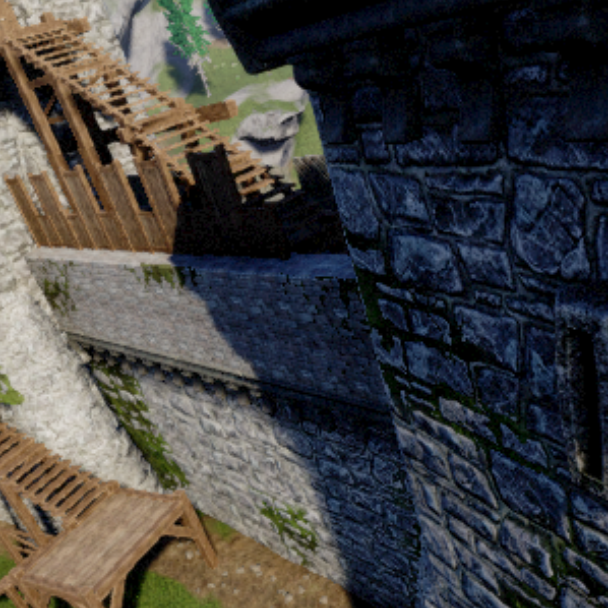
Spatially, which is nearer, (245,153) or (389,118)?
(389,118)

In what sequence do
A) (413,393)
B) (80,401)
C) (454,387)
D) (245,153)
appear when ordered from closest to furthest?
(454,387)
(413,393)
(245,153)
(80,401)

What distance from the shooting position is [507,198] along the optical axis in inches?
204

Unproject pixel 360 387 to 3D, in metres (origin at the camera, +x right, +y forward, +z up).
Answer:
(1.07, 11.93, -1.60)

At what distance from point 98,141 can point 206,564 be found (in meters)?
13.2

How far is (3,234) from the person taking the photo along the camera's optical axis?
20709 mm

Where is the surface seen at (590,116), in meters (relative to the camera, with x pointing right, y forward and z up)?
(1.73, 4.08, 1.09)

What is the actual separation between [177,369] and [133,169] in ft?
32.5

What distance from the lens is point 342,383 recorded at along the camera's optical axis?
12282 mm

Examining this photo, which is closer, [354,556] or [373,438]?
[373,438]

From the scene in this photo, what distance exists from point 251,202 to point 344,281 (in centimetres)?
427

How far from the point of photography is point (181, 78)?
86.6 metres

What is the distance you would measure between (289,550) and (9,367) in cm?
1033

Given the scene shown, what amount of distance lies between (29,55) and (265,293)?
1003cm

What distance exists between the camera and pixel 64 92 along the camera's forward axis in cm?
1761

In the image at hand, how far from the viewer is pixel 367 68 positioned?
552cm

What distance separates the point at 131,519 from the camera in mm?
18761

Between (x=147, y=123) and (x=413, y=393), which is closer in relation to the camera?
(x=413, y=393)

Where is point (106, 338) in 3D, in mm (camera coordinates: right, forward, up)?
(-5785, 19604, -1158)

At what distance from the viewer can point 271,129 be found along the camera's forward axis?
2842 inches

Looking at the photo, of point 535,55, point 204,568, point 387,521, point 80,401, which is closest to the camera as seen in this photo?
point 535,55

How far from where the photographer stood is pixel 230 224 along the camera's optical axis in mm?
13742

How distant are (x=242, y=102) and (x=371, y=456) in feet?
226
